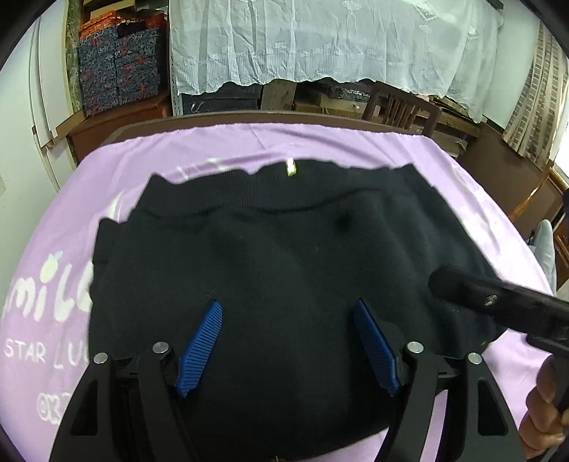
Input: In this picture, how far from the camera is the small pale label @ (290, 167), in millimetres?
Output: 194 mm
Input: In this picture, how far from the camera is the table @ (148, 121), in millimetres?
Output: 409 mm
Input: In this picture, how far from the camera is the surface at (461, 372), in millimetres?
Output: 49 mm
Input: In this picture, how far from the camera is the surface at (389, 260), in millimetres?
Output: 129 mm
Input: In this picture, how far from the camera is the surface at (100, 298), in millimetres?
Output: 98 mm
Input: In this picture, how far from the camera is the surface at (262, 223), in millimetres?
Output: 154 mm
